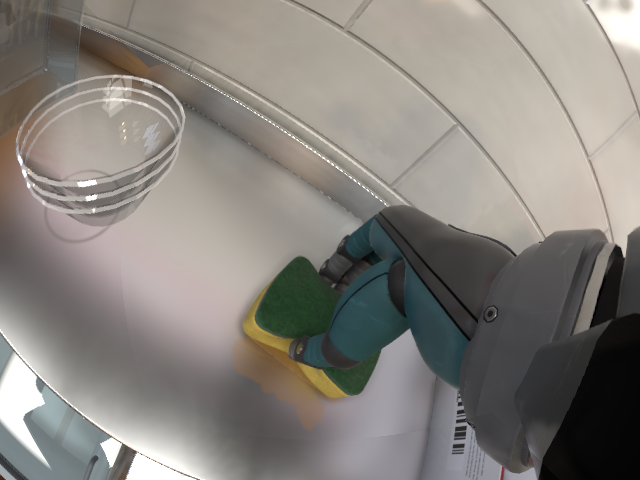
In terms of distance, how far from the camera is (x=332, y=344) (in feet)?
0.349

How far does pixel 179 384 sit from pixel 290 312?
0.086 m

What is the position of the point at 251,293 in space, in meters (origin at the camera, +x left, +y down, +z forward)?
(0.051, 0.040, 0.181)

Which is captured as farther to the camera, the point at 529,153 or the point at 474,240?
the point at 529,153

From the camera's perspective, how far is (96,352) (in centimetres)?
9.9

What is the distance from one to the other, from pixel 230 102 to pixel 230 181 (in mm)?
94

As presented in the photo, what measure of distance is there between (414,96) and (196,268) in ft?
0.760

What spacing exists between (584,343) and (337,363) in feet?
0.351

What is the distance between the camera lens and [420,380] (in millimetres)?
221

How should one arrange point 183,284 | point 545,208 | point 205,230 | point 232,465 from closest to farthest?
point 232,465 < point 183,284 < point 205,230 < point 545,208

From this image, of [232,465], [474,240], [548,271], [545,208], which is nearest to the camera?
[548,271]

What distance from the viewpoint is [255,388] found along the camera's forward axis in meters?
0.145

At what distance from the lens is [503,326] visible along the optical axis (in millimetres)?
38

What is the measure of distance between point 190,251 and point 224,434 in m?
0.129

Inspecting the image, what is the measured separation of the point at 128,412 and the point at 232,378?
7.3 centimetres

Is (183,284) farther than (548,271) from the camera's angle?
Yes

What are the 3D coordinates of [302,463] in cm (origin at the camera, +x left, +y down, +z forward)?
(1.2, 15.4, 12.7)

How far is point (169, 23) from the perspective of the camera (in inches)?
7.00

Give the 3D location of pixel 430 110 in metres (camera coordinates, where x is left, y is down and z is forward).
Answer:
(-0.102, -0.119, 0.198)

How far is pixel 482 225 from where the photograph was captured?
263 mm

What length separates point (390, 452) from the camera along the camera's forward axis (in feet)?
0.525

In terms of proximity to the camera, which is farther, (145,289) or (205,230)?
(205,230)

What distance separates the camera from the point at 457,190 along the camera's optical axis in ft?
0.804
